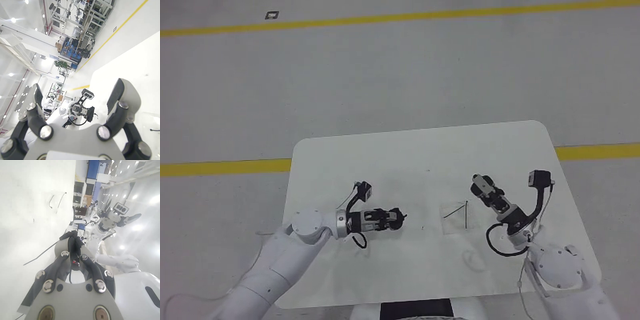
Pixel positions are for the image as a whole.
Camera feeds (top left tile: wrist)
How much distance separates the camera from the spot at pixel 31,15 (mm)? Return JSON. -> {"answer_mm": 4960}
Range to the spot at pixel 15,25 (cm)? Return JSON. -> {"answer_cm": 439}
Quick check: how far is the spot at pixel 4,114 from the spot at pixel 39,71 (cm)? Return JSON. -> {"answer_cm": 380}
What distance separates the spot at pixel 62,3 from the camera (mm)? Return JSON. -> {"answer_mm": 3870}
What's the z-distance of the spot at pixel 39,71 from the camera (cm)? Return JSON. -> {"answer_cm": 639}
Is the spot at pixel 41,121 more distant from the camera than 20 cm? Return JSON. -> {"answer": false}
